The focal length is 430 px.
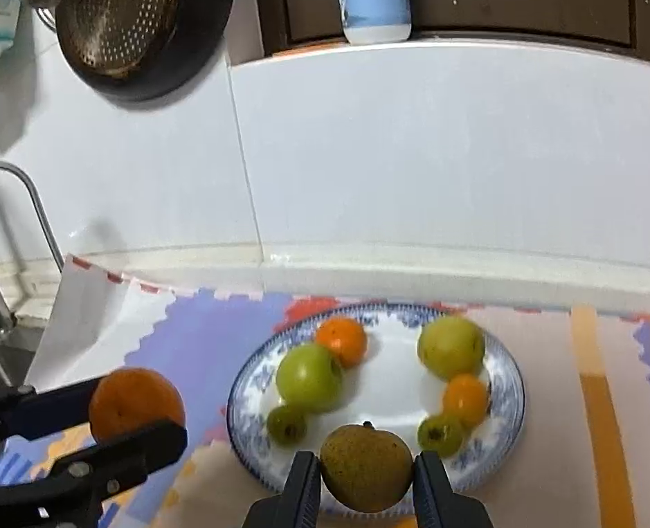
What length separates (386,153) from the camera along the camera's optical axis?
1.158 feet

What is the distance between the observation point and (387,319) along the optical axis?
37.0cm

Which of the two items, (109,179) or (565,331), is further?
(109,179)

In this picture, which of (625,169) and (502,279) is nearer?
(625,169)

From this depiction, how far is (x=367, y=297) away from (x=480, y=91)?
0.215 metres

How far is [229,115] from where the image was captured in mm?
380

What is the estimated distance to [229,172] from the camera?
1.346ft

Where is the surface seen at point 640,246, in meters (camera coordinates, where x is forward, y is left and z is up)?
(0.303, -0.275, 0.029)

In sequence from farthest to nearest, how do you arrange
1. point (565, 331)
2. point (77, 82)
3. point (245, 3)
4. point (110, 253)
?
point (110, 253) > point (77, 82) > point (245, 3) > point (565, 331)

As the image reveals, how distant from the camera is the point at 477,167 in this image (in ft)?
1.090

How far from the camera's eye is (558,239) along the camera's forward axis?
333mm

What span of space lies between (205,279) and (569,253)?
1.219 ft

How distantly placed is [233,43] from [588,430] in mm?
433

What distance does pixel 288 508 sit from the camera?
8.3 cm

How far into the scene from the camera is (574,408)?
25.5cm

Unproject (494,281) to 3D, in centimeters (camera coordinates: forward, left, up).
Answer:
(35.6, -14.9, -1.2)

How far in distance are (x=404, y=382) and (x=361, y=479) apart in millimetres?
213
